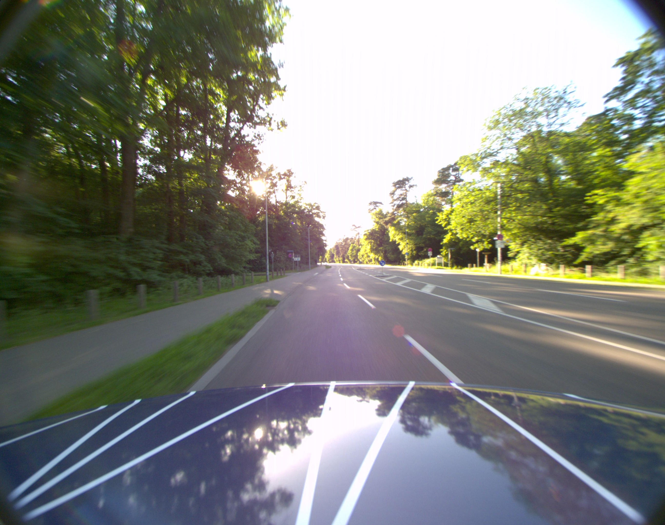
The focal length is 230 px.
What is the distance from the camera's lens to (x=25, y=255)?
21.6ft

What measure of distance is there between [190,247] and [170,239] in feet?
10.6

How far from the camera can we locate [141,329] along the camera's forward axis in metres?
6.12

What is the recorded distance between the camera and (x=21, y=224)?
677 cm

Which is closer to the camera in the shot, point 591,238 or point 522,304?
point 522,304

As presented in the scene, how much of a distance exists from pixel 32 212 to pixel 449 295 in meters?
14.1

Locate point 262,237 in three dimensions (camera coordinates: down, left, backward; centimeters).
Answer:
(-485, 1248, -4067)

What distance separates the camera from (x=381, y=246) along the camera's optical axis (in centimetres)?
7760

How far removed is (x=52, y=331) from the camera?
5.79 meters

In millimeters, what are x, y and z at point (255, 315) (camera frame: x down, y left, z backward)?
(1574, 2434, -7235)

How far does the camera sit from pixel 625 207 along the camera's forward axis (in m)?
13.6

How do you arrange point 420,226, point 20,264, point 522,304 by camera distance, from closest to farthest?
point 20,264 < point 522,304 < point 420,226

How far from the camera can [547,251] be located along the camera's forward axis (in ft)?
71.4

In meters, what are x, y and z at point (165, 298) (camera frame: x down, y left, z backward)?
(1.45, 7.35, -10.21)

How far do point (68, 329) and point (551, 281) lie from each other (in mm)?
23618

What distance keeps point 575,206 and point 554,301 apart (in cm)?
1915

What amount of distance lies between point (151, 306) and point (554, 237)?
29.0 metres

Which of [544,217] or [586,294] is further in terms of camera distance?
[544,217]

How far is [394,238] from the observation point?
2226 inches

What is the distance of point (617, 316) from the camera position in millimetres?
5961

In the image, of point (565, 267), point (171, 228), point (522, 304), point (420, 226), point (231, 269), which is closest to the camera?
point (522, 304)

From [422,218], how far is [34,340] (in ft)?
171

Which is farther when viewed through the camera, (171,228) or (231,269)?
(231,269)
